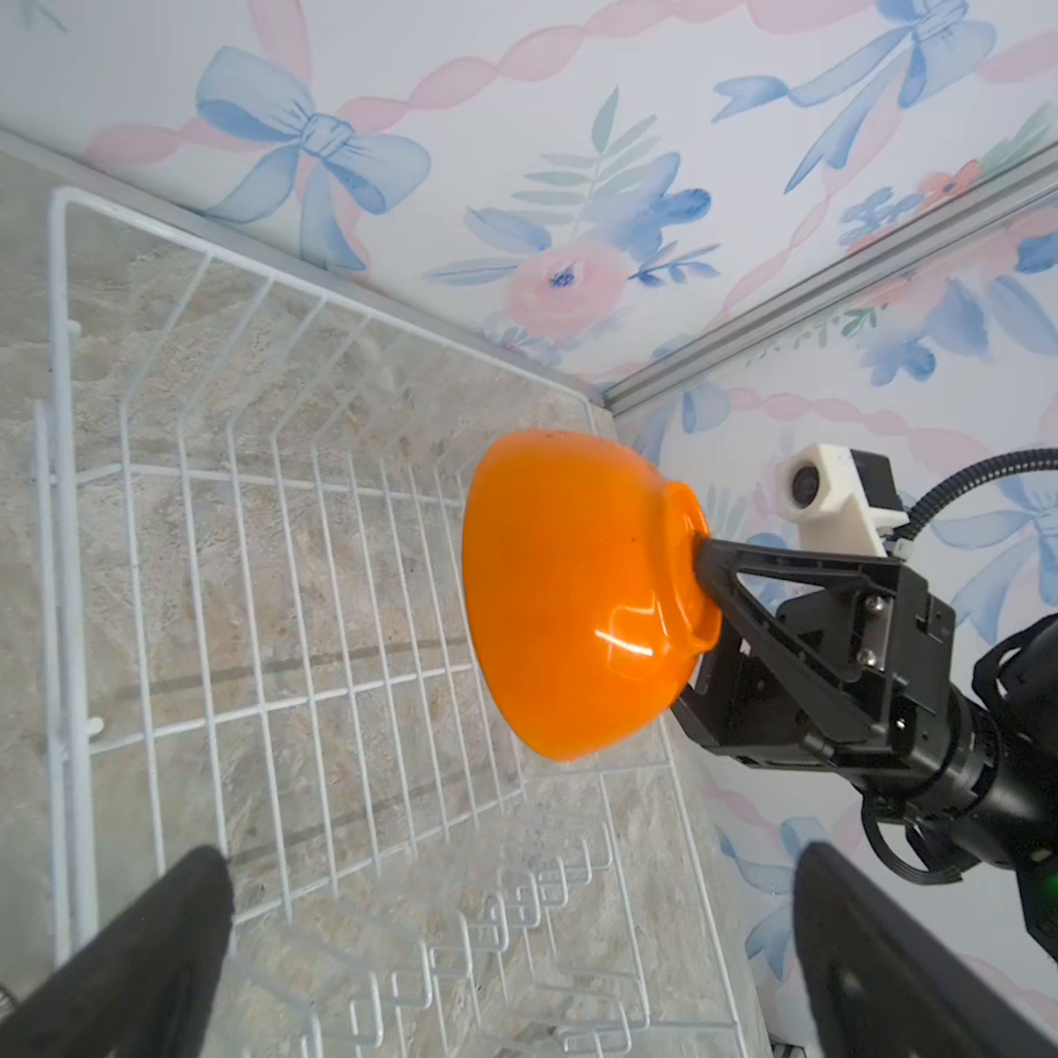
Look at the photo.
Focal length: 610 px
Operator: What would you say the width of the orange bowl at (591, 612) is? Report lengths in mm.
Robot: about 79 millimetres
